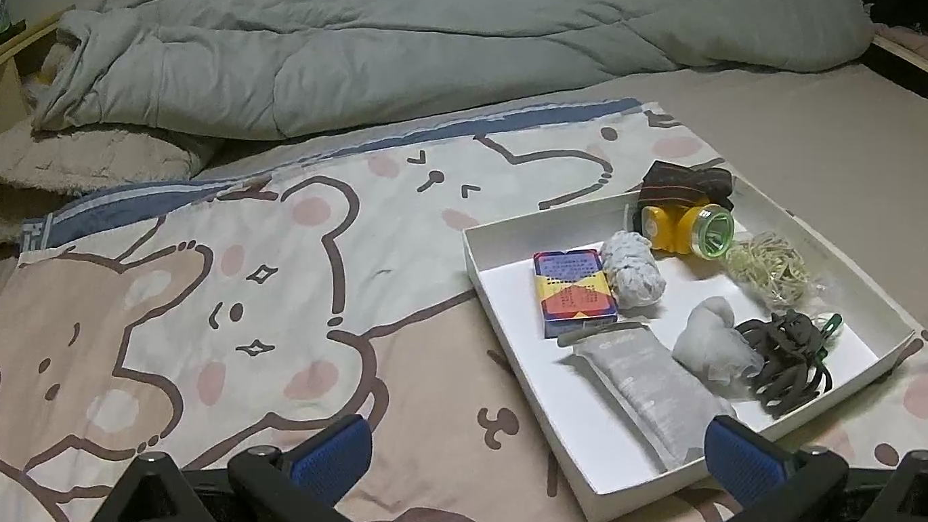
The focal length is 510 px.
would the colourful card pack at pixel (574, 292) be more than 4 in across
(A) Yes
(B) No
B
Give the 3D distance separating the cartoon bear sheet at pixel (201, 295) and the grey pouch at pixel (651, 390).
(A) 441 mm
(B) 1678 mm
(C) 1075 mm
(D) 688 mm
A
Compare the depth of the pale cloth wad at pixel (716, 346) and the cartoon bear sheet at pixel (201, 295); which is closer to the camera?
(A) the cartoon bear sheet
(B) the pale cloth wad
B
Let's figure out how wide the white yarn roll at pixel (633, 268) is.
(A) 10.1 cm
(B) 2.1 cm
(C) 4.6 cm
C
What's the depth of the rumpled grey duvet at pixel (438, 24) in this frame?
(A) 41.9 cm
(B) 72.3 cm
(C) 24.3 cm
B
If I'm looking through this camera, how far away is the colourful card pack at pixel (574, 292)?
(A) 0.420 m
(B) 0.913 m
A
